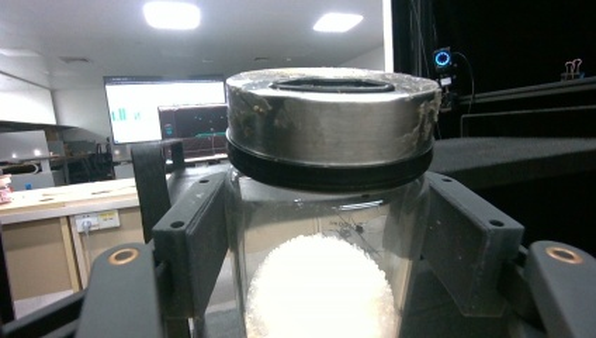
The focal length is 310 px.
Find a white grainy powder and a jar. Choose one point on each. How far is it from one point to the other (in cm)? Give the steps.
White grainy powder: at (321, 296), depth: about 7.9 cm
Jar: at (329, 126), depth: about 6.5 cm
Gap in the image plane: about 4.2 cm
Depth gap = 7.9 - 6.5 = 1.4 cm
Distance = sqrt(gap in the image plane^2 + depth gap^2) = sqrt(4.2^2 + 1.4^2) = 4.4 cm
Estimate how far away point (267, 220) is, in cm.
7.6
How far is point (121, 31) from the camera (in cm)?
317.2
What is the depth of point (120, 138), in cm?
325.9
